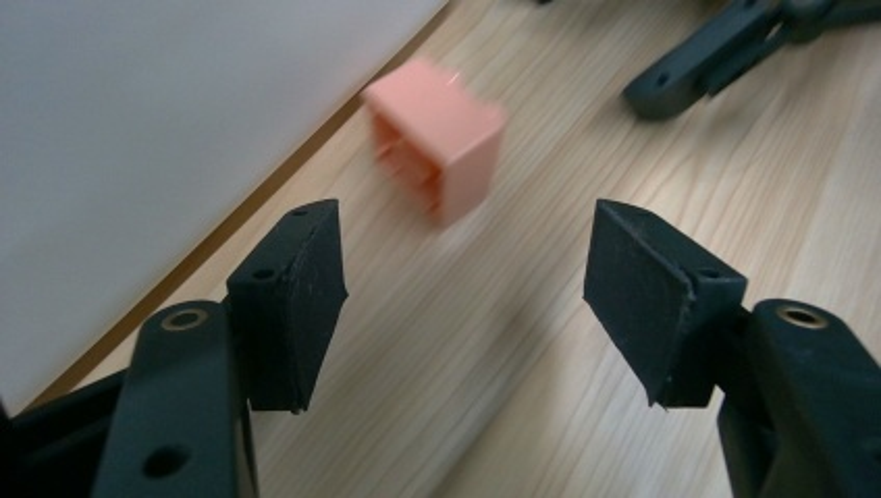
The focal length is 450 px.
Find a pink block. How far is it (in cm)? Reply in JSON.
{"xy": [439, 129], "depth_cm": 10.6}
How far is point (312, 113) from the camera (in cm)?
12.6
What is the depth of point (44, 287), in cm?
8.3
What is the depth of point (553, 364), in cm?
11.5
